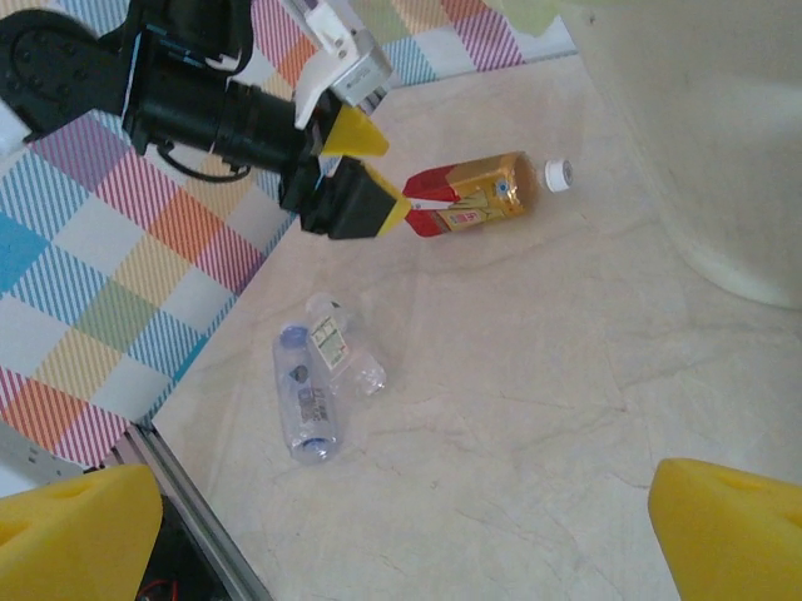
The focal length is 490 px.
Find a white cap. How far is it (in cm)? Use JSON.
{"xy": [558, 172], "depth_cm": 46.0}
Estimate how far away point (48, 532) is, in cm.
6.6
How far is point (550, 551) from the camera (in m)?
0.33
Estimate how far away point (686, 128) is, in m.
0.23
